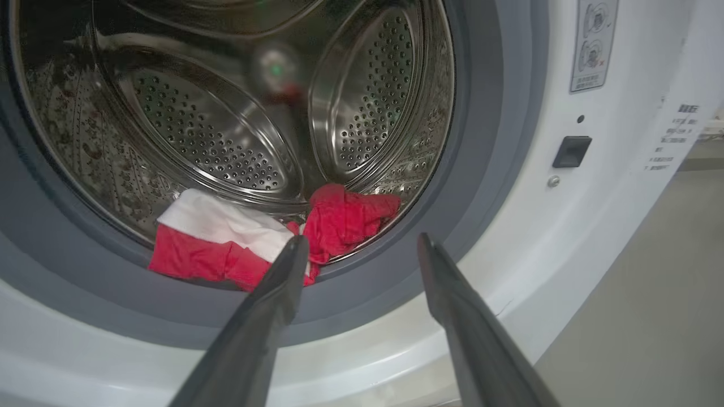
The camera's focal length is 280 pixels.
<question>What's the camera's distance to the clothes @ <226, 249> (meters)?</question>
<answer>0.24</answer>
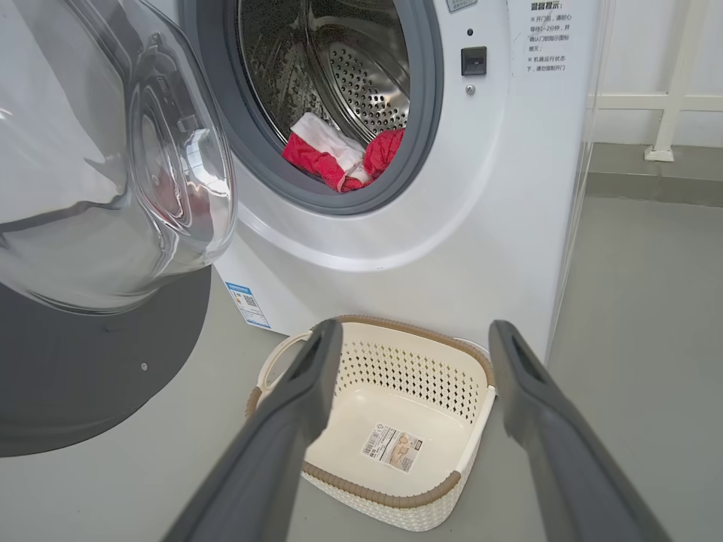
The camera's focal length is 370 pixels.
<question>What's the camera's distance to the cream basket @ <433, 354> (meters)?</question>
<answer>0.51</answer>
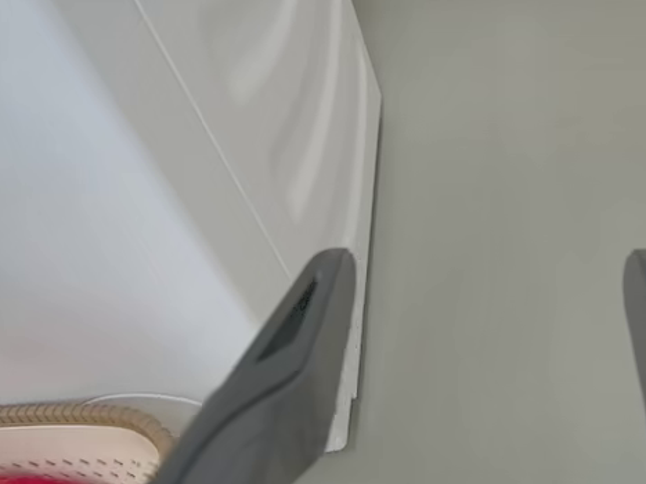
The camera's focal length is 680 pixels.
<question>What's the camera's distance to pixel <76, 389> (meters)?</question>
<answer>0.43</answer>
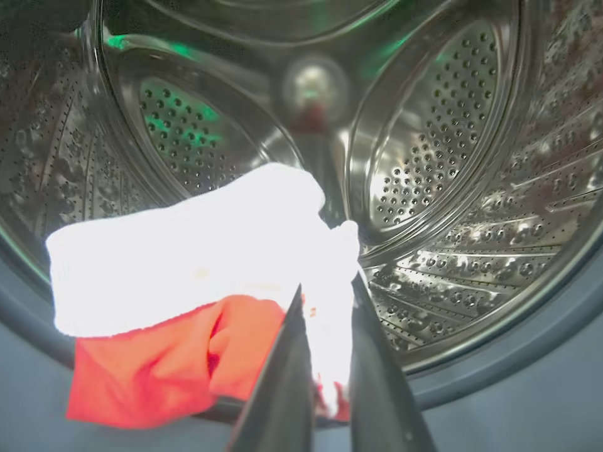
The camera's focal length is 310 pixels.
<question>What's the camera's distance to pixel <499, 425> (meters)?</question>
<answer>0.13</answer>
